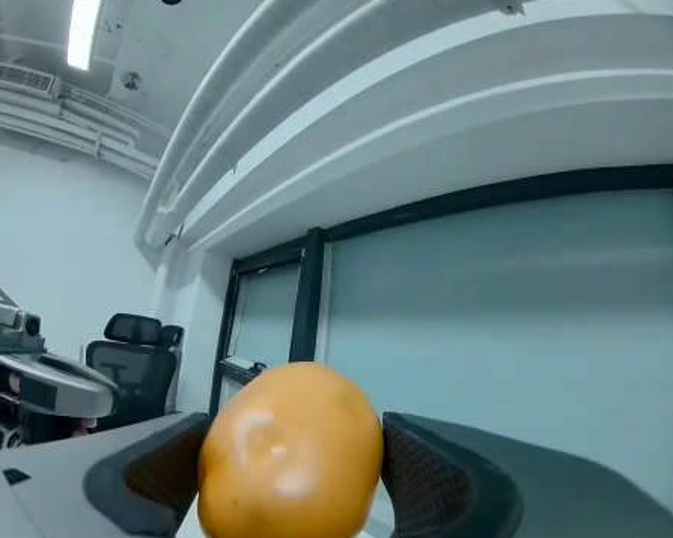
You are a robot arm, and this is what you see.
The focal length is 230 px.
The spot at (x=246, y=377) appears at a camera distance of 1313 millimetres.
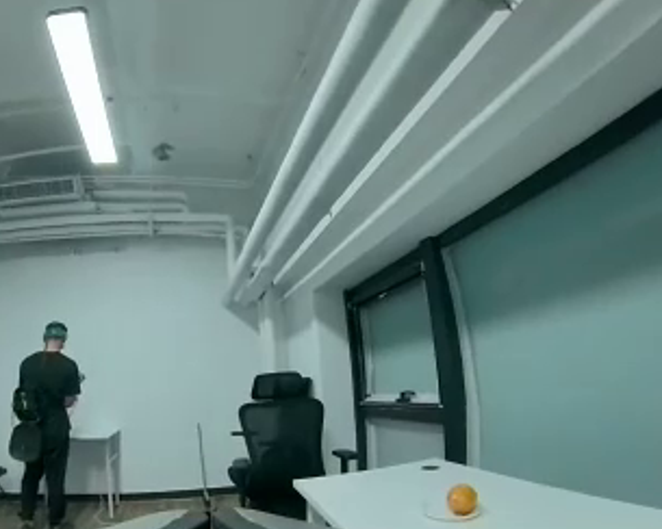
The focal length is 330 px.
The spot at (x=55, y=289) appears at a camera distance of 2559 millimetres.
